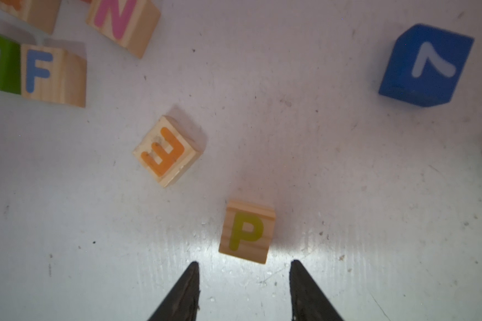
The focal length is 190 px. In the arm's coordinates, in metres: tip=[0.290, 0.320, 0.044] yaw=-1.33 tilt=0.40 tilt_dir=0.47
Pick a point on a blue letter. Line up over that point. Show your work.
Blue letter: at (33, 71)
Where the gripper would land: (251, 255)
Error right in the image ≈ -0.135 m
Error up in the image ≈ 0.103 m
Image right, in the arm's axes = (cos(yaw), sin(yaw)) = (cos(-1.33), sin(-1.33)) = (0.238, -0.971)
Image up, in the arm's axes = (-sin(yaw), cos(yaw)) = (0.971, 0.238)
Move = error right · image right + error up · image up = -0.135 · (0.238, -0.971) + 0.103 · (0.971, 0.238) = (0.068, 0.156) m
Target = tip + move = (0.290, 0.320) + (0.068, 0.156) = (0.358, 0.476) m
Distance to move = √(0.068² + 0.156²) = 0.170 m
Lined up before moving (within 0.02 m)? 0.170 ≥ 0.02, so no
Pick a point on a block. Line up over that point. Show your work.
Block: at (431, 51)
Where the gripper would land: (251, 255)
Error right in the image ≈ 0.092 m
Error up in the image ≈ 0.105 m
Image right, in the arm's axes = (cos(yaw), sin(yaw)) = (cos(-1.33), sin(-1.33)) = (0.238, -0.971)
Image up, in the arm's axes = (-sin(yaw), cos(yaw)) = (0.971, 0.238)
Move = error right · image right + error up · image up = 0.092 · (0.238, -0.971) + 0.105 · (0.971, 0.238) = (0.124, -0.064) m
Target = tip + move = (0.290, 0.320) + (0.124, -0.064) = (0.414, 0.256) m
Distance to move = √(0.124² + (-0.064)²) = 0.140 m
Lined up before moving (within 0.02 m)? 0.140 ≥ 0.02, so no
